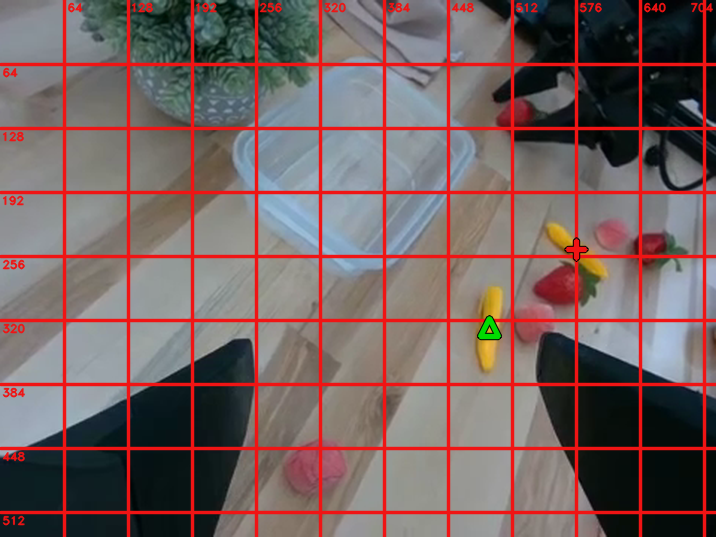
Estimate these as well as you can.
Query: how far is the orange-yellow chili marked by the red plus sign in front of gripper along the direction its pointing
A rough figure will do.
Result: around 0.32 m
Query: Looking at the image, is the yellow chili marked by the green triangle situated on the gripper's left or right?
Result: right
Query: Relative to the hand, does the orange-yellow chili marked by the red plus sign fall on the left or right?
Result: right
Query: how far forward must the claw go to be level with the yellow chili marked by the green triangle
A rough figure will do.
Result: around 0.21 m
